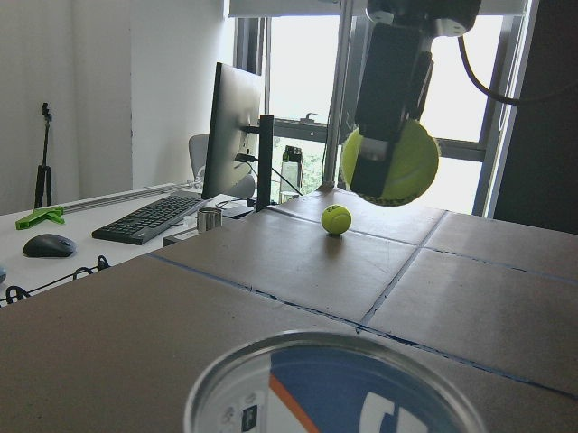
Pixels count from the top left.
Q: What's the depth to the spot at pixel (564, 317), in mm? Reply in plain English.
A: The camera is 645 millimeters from the spot at pixel (564, 317).
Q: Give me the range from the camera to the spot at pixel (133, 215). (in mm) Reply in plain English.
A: 1232 millimeters from the camera.
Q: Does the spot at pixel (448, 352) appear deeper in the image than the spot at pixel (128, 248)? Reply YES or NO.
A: NO
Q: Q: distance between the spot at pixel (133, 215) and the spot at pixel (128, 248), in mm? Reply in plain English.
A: It's about 232 millimeters.
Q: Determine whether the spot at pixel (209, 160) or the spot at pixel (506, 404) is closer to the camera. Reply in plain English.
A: The spot at pixel (506, 404).
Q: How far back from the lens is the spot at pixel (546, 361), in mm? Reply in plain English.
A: It's about 525 millimeters away.
